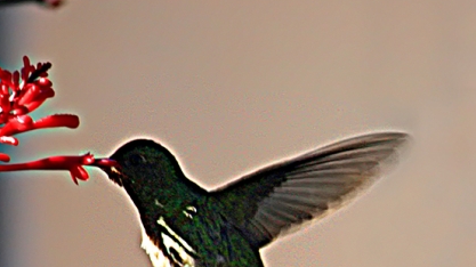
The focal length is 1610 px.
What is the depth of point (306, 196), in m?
0.53
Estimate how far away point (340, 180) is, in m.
0.53
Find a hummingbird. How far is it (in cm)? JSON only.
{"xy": [239, 221], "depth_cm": 50.5}
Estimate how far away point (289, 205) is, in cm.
52.9
